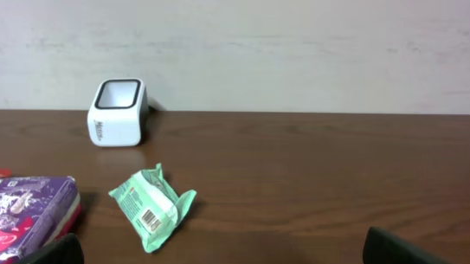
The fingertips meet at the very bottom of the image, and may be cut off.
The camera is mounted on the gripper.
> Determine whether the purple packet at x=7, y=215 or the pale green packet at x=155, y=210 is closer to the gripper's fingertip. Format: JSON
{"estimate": "pale green packet"}
